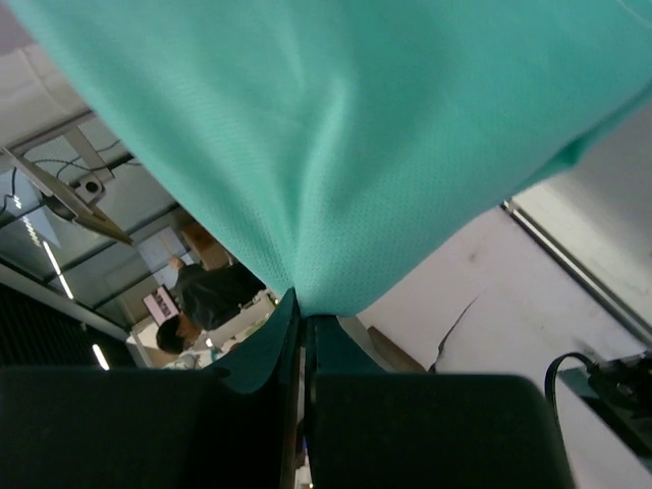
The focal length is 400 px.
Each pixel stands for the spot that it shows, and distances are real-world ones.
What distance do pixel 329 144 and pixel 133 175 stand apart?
458.1cm

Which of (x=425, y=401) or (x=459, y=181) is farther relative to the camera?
(x=459, y=181)

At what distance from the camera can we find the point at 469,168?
12.6cm

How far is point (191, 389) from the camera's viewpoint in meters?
0.033

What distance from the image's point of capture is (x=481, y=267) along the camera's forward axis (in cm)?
36.1

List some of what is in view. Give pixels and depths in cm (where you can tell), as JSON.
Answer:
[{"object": "teal t-shirt", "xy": [367, 133], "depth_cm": 12.4}, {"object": "person", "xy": [209, 295]}, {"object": "black cable", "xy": [551, 379]}]

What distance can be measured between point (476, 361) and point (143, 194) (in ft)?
14.957

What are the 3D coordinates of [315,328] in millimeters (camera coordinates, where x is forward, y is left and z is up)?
(101, 3, -20)

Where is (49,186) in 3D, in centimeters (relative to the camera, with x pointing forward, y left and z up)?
(67.3, 47.3, 10.9)

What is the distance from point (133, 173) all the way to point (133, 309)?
169.3 centimetres

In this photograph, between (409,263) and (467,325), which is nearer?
(409,263)

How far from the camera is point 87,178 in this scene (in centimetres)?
82.3

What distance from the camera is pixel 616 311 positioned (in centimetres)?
25.5

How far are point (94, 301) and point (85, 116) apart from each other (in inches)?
174.51

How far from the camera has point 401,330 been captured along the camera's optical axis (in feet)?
2.218

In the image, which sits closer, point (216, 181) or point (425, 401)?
point (425, 401)

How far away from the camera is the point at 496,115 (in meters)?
0.129

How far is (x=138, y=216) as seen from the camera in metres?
4.545
